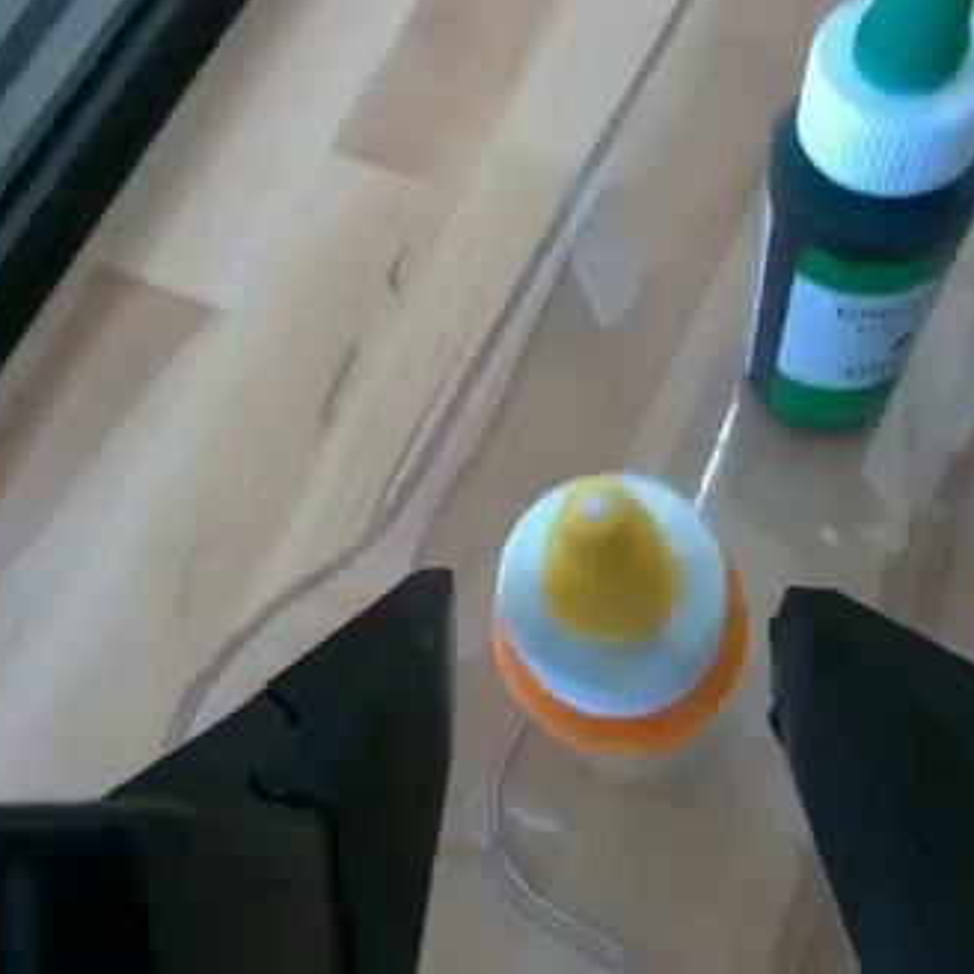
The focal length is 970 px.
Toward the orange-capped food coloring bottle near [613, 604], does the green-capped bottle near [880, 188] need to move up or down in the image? down
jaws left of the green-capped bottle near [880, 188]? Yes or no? yes
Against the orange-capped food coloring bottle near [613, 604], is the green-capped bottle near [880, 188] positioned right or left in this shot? right
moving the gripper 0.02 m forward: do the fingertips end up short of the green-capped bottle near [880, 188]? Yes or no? yes
